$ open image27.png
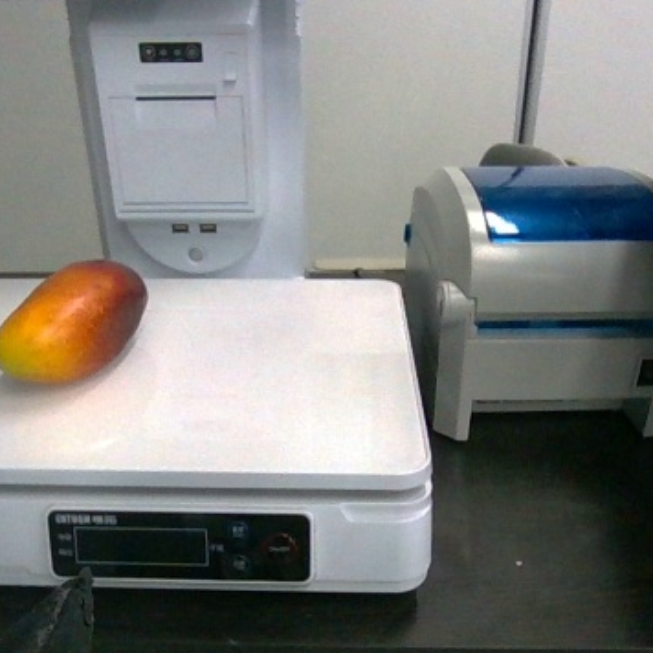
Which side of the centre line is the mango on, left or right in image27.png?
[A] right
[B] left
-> B
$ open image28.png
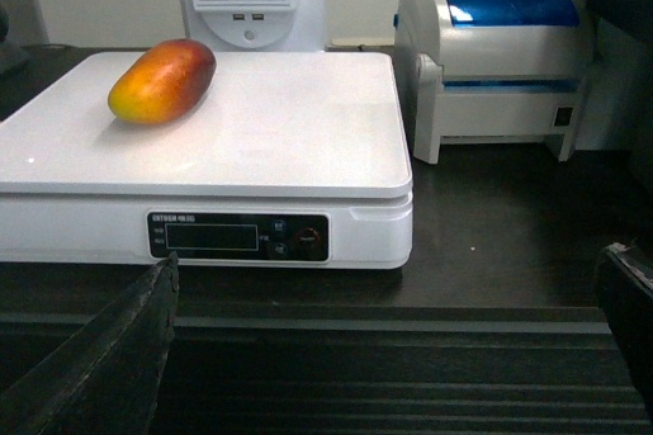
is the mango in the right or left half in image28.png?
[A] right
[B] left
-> B
